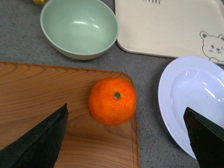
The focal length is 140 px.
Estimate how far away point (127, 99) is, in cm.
18.8
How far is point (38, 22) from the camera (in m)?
0.287
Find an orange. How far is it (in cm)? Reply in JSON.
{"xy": [112, 101], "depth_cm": 18.2}
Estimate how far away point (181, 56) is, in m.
0.342
